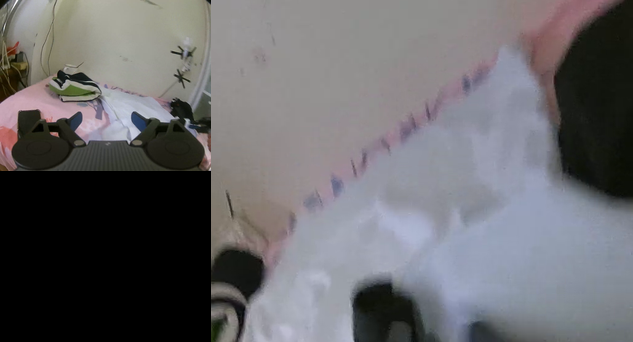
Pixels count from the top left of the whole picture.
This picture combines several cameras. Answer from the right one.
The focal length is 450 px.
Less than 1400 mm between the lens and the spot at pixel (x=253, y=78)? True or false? True.
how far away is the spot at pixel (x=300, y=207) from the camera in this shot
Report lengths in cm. About 78.5 cm.
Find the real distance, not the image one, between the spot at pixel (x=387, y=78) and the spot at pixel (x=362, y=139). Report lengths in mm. About 113 mm.
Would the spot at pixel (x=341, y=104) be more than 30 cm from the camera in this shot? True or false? True.
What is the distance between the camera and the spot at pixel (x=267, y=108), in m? About 0.666 m.
